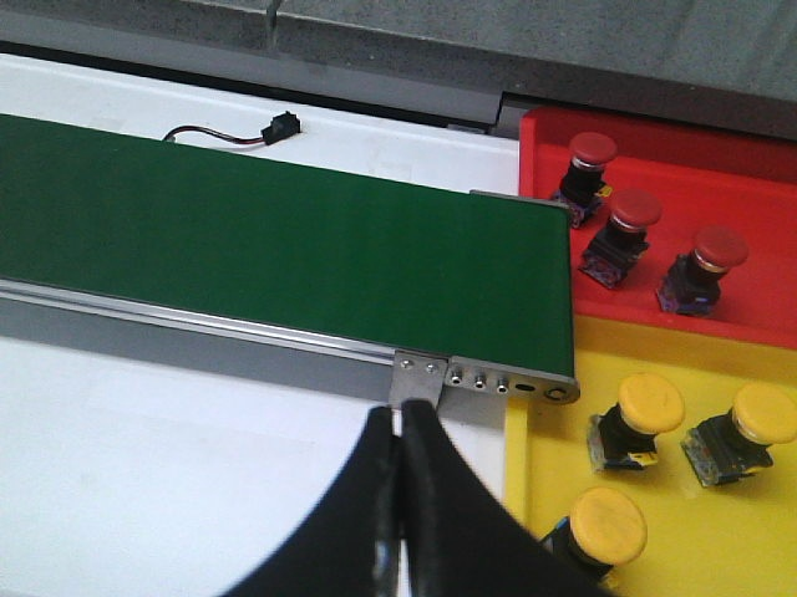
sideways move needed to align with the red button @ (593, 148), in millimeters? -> Roughly 154 millimeters to the right for the red button @ (593, 148).
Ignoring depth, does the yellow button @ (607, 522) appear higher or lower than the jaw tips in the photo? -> In the photo, the yellow button @ (607, 522) appears lower than the jaw tips.
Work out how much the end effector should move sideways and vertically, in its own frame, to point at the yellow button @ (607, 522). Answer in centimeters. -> To center the yellow button @ (607, 522) on the tool axis, the gripper moves 10.2 centimeters to the right and 14.9 centimeters down.
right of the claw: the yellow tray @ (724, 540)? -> Yes.
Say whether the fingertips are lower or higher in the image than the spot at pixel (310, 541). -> The fingertips are higher in the image.
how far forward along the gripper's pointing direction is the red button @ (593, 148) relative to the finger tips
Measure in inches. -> 16.0 inches in the pointing direction.
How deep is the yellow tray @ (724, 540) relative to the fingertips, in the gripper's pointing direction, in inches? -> 8.1 inches forward.
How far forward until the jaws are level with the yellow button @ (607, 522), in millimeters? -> Something like 149 millimeters.
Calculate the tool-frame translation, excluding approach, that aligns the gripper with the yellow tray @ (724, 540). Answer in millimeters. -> In the gripper's own frame, pointing the fingers straight at the yellow tray @ (724, 540) calls for a shift of 199 millimeters to the right and 211 millimeters down.
